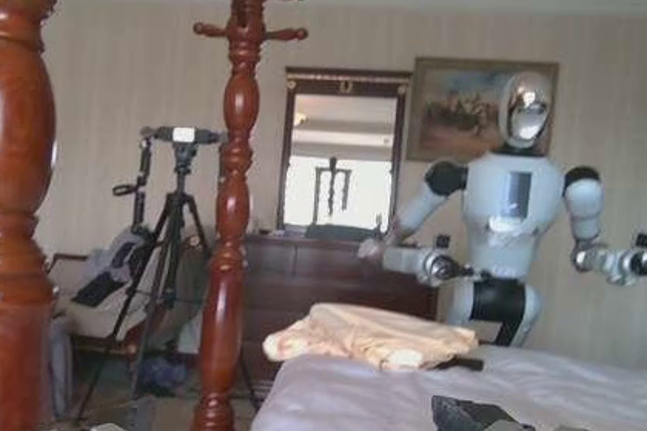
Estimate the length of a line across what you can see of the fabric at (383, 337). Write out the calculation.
Actual size ≈ 47.7 cm
Endpoints: (283, 330), (475, 344)
Apparent size = √((475 - 283)² + (344 - 330)²) = 193 px
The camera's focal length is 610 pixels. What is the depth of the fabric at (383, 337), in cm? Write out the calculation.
Depth = focal length × actual size / apparent size = 610 × 47.7 / 193 = 150.8 cm
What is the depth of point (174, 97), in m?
3.792
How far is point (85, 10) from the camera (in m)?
3.847
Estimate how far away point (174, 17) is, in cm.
376.7
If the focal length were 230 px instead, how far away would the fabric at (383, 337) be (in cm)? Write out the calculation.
Depth = focal length × actual size / apparent size = 230 × 47.7 / 193 = 56.8 cm
